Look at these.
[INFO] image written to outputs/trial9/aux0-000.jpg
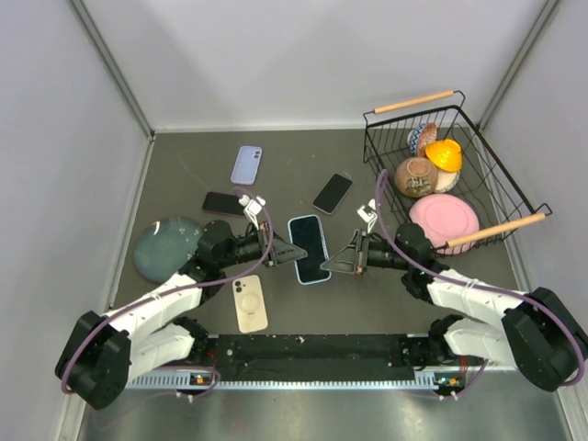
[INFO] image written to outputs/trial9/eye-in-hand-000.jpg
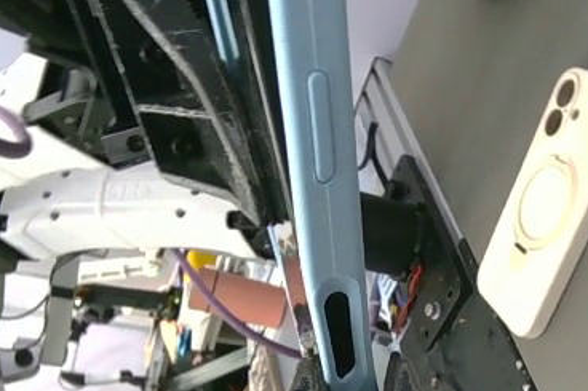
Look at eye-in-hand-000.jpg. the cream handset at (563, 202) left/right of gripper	right
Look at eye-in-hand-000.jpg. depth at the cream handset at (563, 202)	34.8 centimeters
